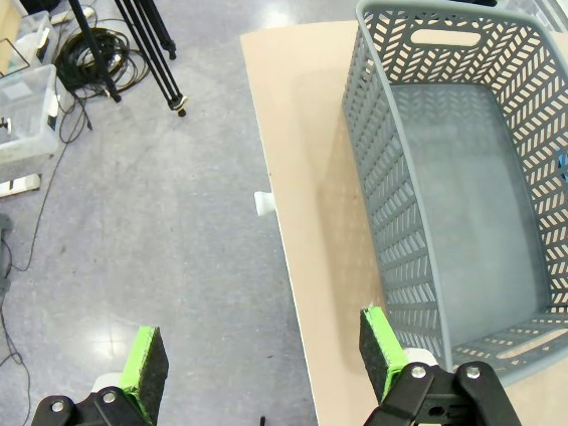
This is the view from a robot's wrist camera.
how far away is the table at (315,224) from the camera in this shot 13.3 inches
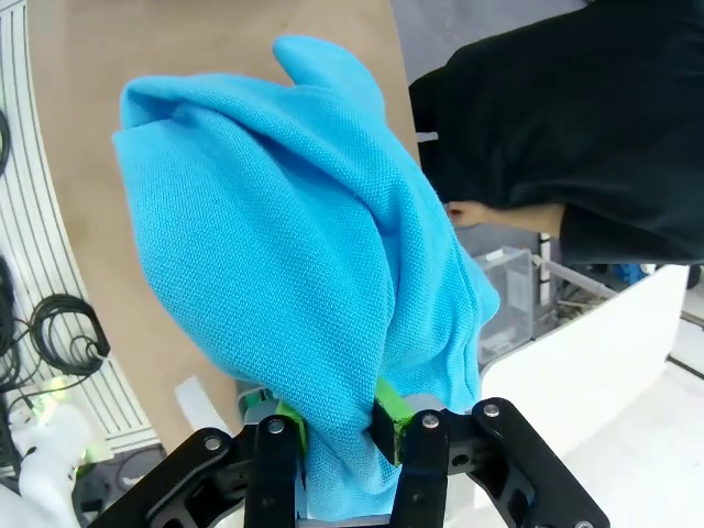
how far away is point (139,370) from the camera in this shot 23.6 inches
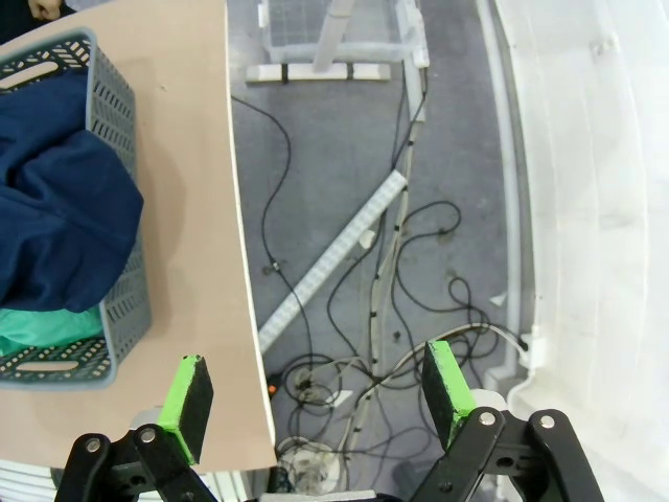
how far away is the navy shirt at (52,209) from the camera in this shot 8.0 inches
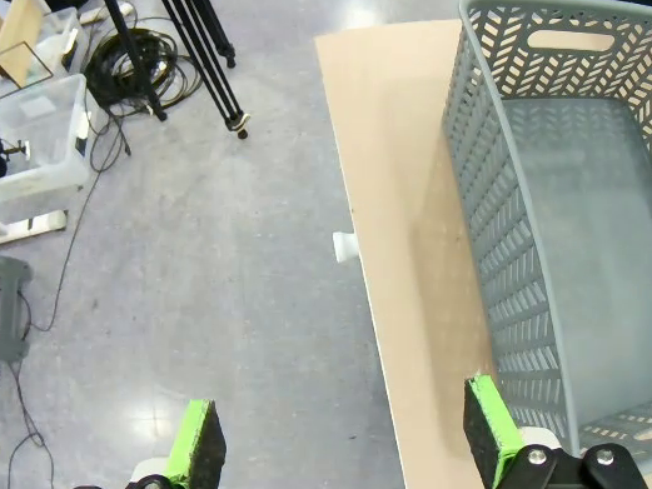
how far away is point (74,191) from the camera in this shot 53.9 inches
